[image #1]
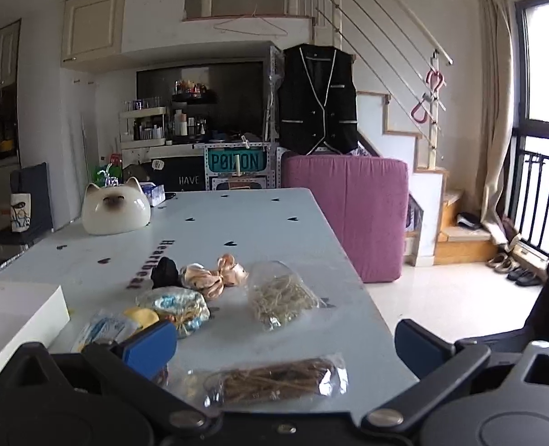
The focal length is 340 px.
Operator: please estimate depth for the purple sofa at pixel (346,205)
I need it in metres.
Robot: 1.90
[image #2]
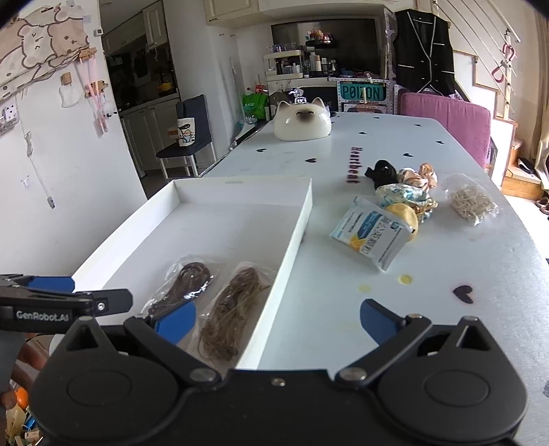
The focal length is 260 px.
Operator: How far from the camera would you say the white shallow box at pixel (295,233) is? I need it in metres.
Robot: 0.29
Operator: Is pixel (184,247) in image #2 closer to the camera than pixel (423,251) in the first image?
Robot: yes
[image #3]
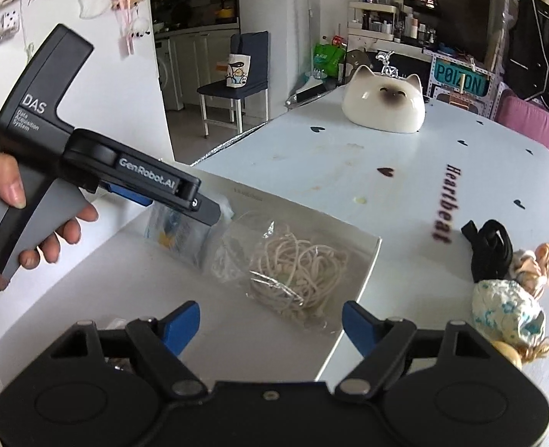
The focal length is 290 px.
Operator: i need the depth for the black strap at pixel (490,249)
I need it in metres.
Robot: 0.24
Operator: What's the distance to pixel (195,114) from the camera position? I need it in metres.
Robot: 2.59
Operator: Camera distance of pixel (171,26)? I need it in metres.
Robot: 2.31
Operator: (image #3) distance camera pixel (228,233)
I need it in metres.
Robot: 0.26
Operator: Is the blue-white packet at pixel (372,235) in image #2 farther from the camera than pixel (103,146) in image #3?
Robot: yes
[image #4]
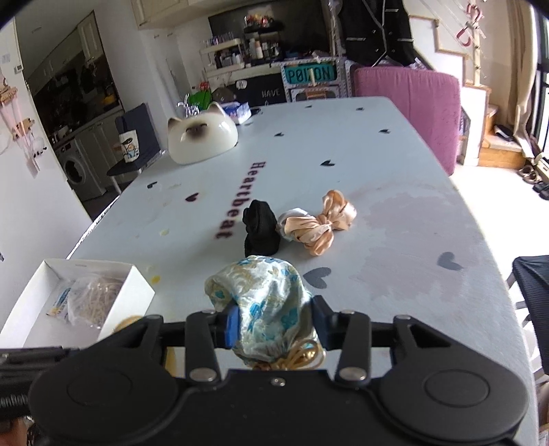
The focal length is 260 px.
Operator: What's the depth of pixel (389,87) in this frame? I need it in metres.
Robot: 1.28
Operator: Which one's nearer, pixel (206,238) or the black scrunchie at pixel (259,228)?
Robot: black scrunchie at pixel (259,228)
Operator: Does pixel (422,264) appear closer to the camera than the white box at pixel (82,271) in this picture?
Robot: yes
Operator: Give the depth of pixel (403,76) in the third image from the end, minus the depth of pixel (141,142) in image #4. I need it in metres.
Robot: -0.29
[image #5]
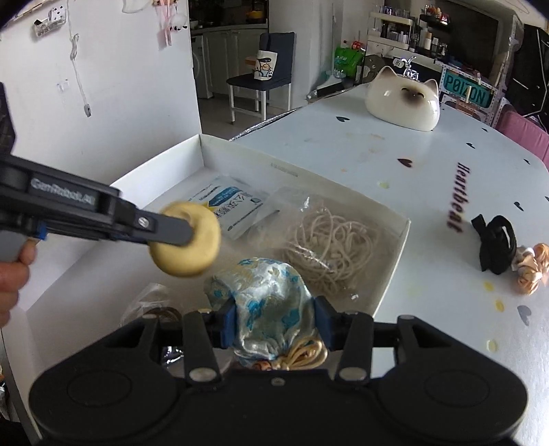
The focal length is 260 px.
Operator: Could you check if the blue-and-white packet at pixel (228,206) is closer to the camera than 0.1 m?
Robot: no
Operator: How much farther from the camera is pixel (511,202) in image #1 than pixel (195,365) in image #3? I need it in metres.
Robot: 2.10
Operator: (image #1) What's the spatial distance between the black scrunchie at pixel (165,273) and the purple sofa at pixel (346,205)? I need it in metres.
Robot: 1.57
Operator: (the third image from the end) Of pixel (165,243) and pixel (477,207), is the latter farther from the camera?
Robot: yes
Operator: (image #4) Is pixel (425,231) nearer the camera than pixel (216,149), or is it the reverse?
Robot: pixel (425,231)
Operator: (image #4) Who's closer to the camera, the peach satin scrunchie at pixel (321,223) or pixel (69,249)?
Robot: peach satin scrunchie at pixel (321,223)
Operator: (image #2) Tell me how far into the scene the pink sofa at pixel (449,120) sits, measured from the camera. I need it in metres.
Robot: 1.38
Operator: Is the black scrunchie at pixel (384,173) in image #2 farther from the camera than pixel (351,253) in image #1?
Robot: no
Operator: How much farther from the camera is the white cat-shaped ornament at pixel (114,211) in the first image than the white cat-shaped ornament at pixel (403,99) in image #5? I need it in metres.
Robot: 0.29
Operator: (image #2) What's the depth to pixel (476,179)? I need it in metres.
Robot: 0.45
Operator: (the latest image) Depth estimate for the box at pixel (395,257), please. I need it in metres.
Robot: 0.18
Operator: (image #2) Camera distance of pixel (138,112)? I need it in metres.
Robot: 2.21
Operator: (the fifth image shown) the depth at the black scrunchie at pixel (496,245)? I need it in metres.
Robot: 0.22
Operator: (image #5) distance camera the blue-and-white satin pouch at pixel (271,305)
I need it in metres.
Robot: 0.12
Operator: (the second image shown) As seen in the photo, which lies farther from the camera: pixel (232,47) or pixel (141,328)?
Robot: pixel (232,47)
